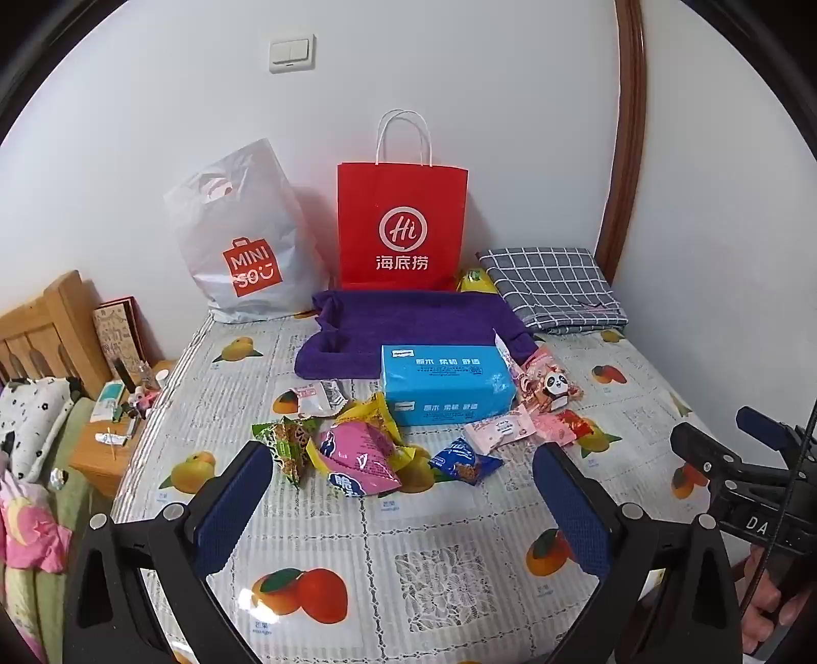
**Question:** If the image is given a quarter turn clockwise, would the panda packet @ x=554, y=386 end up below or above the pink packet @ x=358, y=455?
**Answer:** below

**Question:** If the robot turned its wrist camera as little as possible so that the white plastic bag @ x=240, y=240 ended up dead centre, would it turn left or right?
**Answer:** left

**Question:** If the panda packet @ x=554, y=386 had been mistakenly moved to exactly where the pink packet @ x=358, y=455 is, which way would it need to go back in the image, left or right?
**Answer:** right

